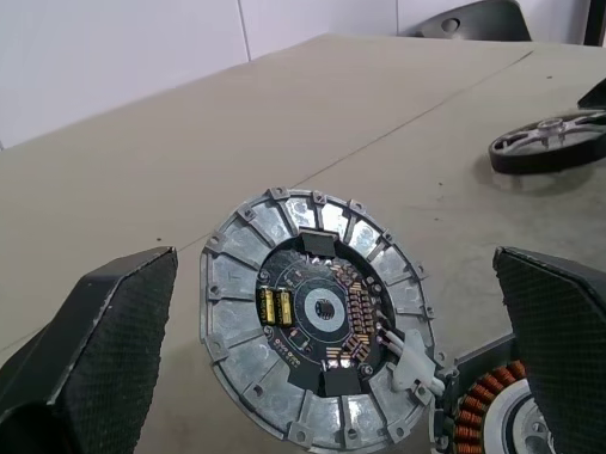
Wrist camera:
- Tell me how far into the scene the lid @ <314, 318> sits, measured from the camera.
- The camera sees the lid @ <314, 318> at a depth of 11.0 centimeters.
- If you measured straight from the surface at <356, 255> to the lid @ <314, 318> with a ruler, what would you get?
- The lid @ <314, 318> lies at a distance from the surface at <356, 255> of about 2.2 centimeters.
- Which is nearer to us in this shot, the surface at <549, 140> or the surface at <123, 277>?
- Measured from the camera, the closer of the surface at <549, 140> and the surface at <123, 277> is the surface at <123, 277>.
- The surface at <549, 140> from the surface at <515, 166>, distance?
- The vector from the surface at <549, 140> to the surface at <515, 166> has a length of 2.4 centimeters.
